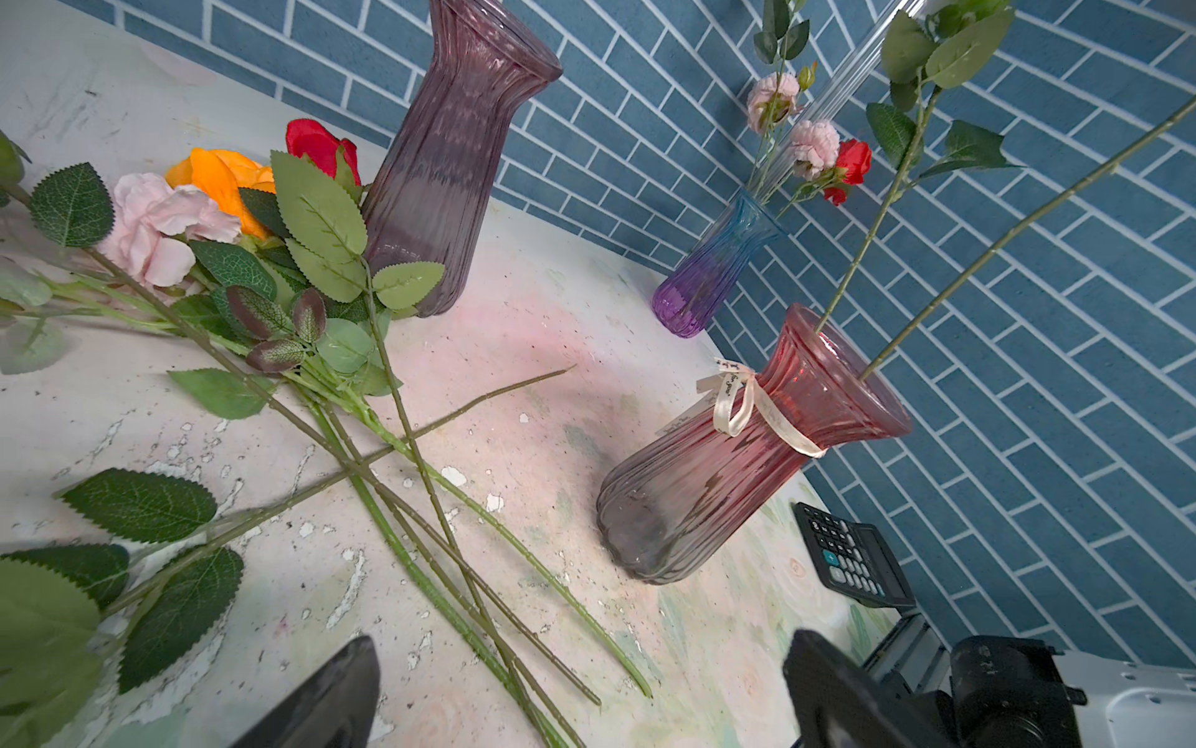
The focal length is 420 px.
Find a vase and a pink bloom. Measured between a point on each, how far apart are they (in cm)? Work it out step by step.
Vase: pixel (492, 66), depth: about 26.8 cm
Pink bloom: pixel (156, 209), depth: about 23.2 cm
Offset across the image: about 20.5 cm
Depth offset = 26.8 - 23.2 = 3.6 cm
Total distance = sqrt(offset across the image^2 + depth offset^2) = sqrt(20.5^2 + 3.6^2) = 20.8 cm
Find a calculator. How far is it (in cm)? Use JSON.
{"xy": [857, 567], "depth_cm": 56.6}
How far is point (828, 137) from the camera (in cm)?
62.6
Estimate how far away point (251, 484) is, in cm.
23.3
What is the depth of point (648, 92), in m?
0.64
